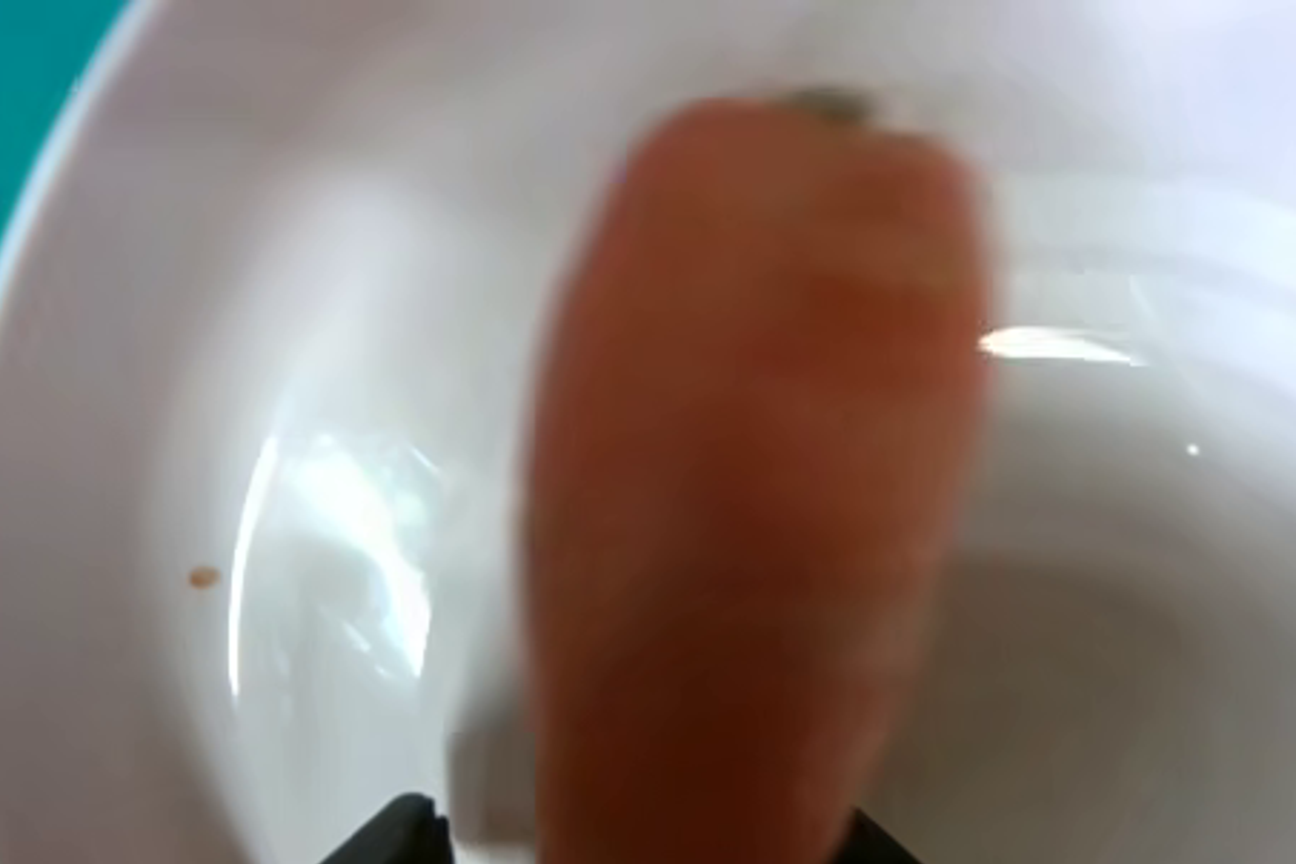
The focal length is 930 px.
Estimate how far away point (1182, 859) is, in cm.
9.3
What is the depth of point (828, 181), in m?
0.074
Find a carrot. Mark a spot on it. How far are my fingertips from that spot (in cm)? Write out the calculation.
Where the fingertips would meet: pixel (620, 846), depth ≈ 9.5 cm
Carrot: pixel (762, 384), depth ≈ 7.8 cm
Forward = object depth − fingertip depth = 7.8 − 9.5 = -1.7 cm
Right of the fingertips ≈ 1.2 cm
Down from the fingertips ≈ -4.5 cm
Total distance = √(forward² + right² + down²) = √((-1.7)² + 1.2² + (-4.5)²) = 5.0 cm
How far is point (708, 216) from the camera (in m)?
0.076
